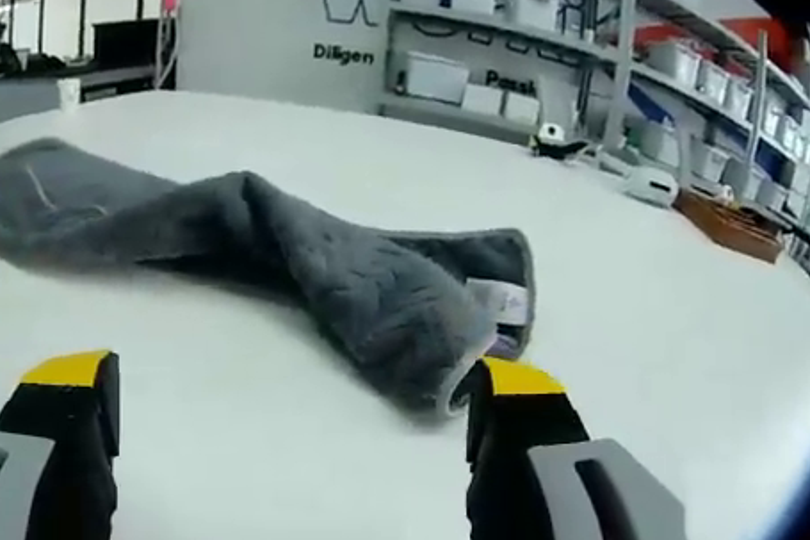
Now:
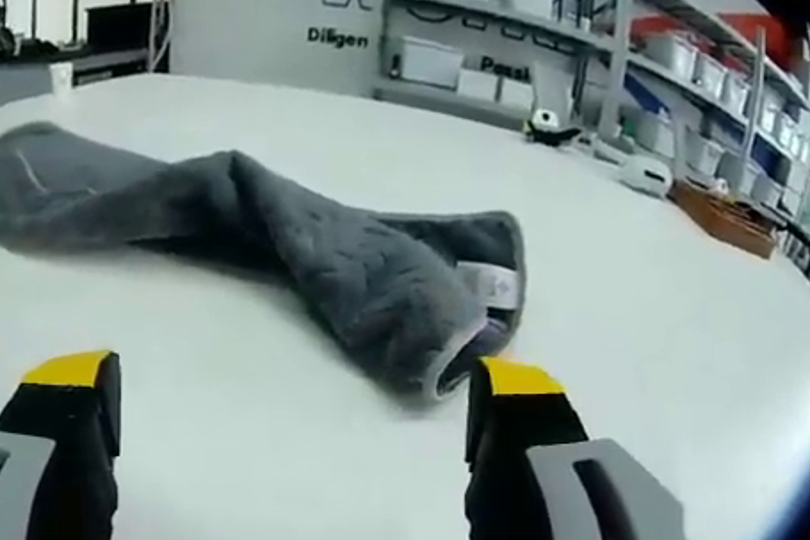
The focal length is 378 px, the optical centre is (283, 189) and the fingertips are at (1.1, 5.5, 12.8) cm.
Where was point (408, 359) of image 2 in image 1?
[420, 376]
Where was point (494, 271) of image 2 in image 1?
[504, 288]
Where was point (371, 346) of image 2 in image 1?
[383, 363]
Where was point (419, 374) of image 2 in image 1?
[433, 391]
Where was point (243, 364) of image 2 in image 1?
[253, 381]
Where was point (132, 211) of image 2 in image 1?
[143, 230]
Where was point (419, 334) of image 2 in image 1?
[432, 352]
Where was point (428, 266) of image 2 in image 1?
[439, 284]
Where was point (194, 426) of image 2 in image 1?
[201, 439]
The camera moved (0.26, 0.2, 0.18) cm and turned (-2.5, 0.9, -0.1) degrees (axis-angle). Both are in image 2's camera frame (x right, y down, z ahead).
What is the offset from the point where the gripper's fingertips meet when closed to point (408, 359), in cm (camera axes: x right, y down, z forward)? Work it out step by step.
In image 1: (420, 376)
Lens distortion: too large to triangulate
Depth ≈ 17.6 cm
Right of the camera ≈ 6.6 cm
Down from the camera ≈ 8.9 cm
Offset = (right, down, depth) − fingertips = (6.6, 8.9, 17.6) − (1.1, 5.5, 12.8) = (5.5, 3.4, 4.8) cm
Between the fingers? no
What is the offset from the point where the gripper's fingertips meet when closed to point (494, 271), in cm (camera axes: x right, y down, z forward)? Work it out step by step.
In image 1: (504, 288)
Lens distortion: too large to triangulate
Depth ≈ 22.3 cm
Right of the camera ≈ 14.3 cm
Down from the camera ≈ 5.6 cm
Offset = (right, down, depth) − fingertips = (14.3, 5.6, 22.3) − (1.1, 5.5, 12.8) = (13.2, 0.1, 9.5) cm
Between the fingers? no
